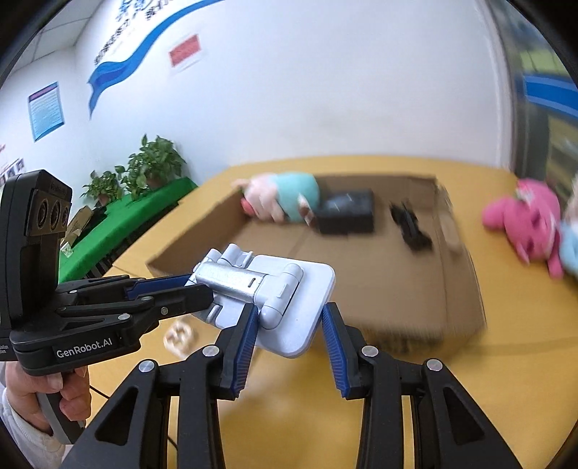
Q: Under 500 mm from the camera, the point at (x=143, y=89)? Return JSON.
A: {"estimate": false}
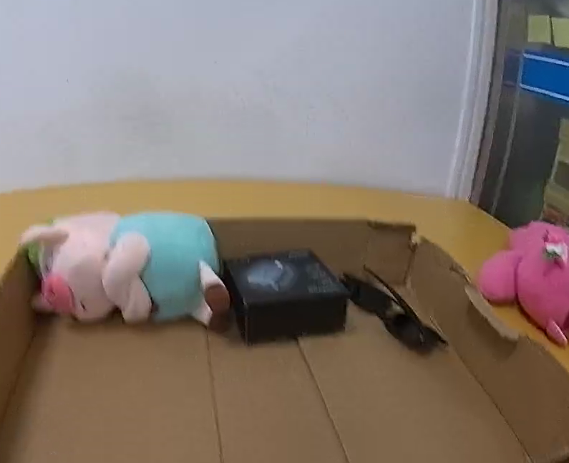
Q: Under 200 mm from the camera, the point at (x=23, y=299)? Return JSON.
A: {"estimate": false}
